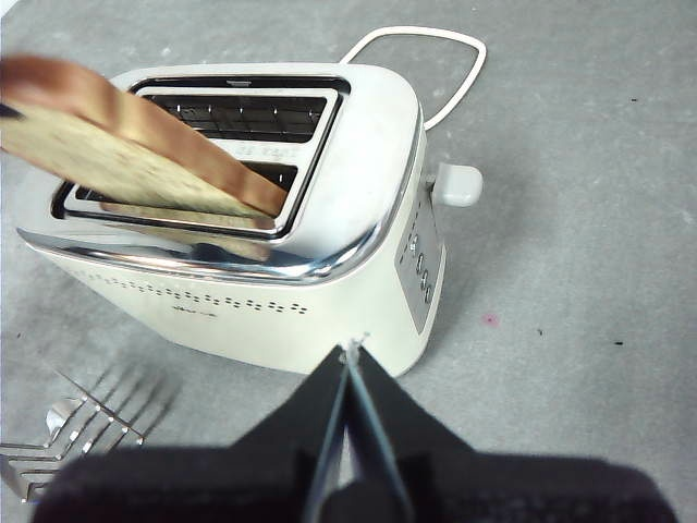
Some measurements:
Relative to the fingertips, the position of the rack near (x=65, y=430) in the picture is lower.
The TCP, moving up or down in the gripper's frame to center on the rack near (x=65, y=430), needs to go 0.227 m down.
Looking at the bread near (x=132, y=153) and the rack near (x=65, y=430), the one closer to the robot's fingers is the bread.
